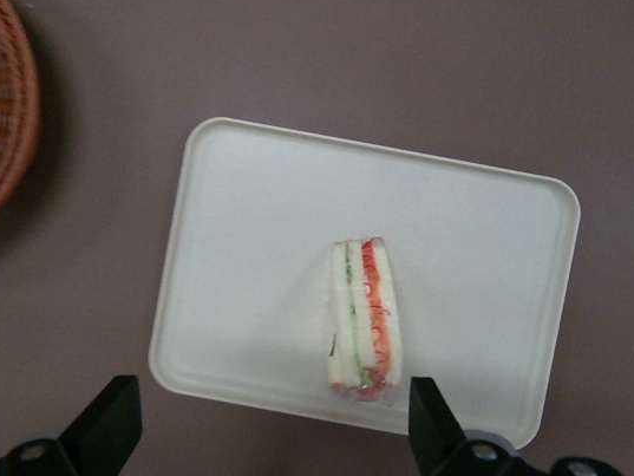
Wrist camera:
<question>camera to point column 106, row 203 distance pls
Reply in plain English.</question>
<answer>The camera's distance to point column 106, row 203 comes out to 44.1 centimeters.</answer>
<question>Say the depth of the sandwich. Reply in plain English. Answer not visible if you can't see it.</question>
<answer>The camera sees the sandwich at a depth of 38.2 centimeters.</answer>
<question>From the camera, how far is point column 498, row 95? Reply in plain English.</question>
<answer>The z-distance from the camera to point column 498, row 95 is 44.1 centimeters.</answer>
